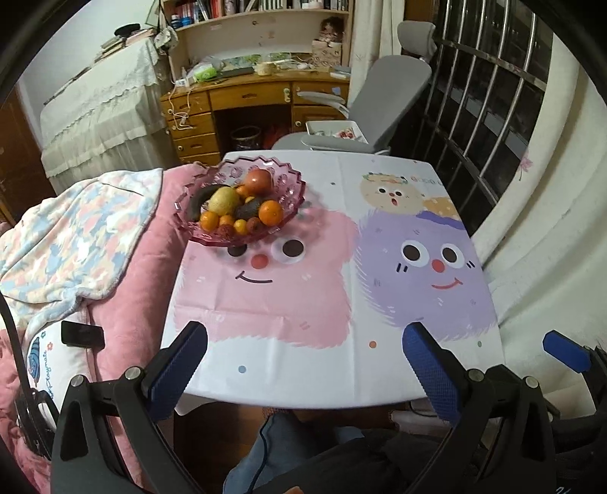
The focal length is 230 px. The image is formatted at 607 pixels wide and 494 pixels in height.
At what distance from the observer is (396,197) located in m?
0.55

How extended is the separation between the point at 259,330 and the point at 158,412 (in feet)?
1.04

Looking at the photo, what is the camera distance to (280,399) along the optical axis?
12.14 inches

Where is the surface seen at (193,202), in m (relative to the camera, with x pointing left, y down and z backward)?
(0.233, -0.118, -0.454)

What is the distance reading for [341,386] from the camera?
1.049 ft

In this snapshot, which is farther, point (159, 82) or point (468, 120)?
point (159, 82)

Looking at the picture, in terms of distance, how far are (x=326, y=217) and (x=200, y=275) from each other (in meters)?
0.29

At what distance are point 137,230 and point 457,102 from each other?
1219 millimetres

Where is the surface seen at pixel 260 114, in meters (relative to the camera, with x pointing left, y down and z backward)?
(0.328, -1.108, -1.551)

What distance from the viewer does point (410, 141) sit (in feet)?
3.24

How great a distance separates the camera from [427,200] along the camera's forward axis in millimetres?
551

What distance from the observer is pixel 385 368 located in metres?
0.33

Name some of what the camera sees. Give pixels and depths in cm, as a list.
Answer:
- heaped fruit bowl (240,203): 48.4 cm

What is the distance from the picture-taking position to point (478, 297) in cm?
39.3

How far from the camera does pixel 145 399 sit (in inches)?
2.30

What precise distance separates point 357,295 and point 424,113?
93.3 centimetres

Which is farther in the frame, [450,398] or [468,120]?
[468,120]

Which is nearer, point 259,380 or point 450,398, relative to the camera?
point 450,398
